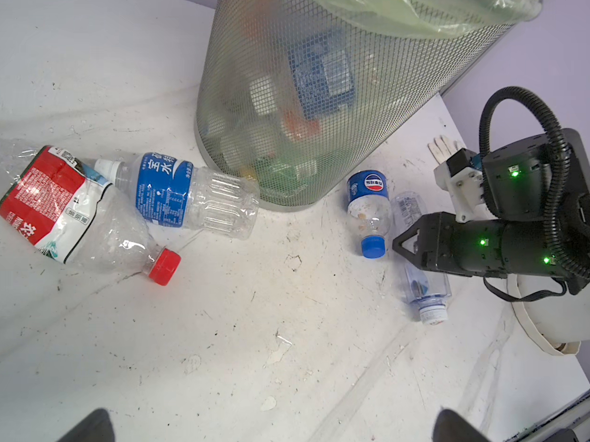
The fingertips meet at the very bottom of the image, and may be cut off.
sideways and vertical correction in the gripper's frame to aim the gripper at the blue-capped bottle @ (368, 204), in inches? 5.2 right, 2.3 down
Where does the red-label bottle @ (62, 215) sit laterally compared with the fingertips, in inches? 7.2 left
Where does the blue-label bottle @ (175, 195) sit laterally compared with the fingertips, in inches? 3.7 left
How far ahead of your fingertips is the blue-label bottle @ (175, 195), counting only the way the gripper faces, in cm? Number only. 23.5
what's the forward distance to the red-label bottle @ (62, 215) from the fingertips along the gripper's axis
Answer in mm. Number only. 200
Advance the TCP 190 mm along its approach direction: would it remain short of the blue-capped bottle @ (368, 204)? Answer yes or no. yes
